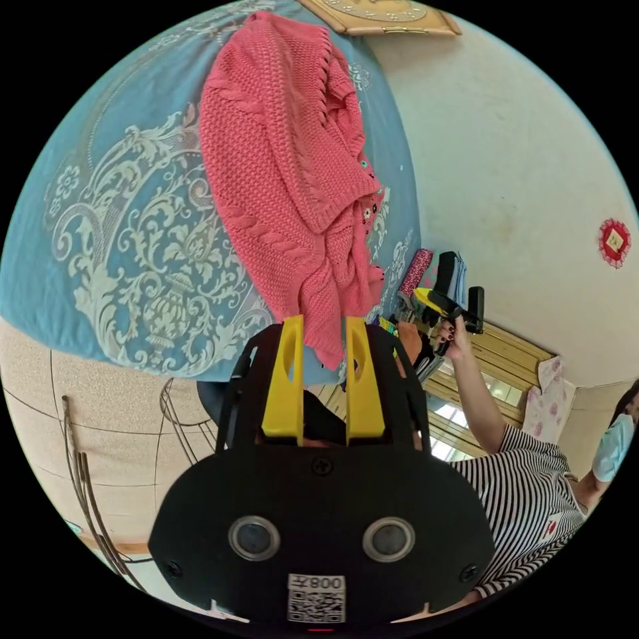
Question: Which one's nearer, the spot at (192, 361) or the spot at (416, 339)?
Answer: The spot at (192, 361).

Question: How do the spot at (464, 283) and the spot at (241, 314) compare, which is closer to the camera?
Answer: The spot at (241, 314).

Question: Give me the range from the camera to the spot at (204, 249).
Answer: 20.6 centimeters.

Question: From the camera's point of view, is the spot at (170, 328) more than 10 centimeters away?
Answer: Yes.

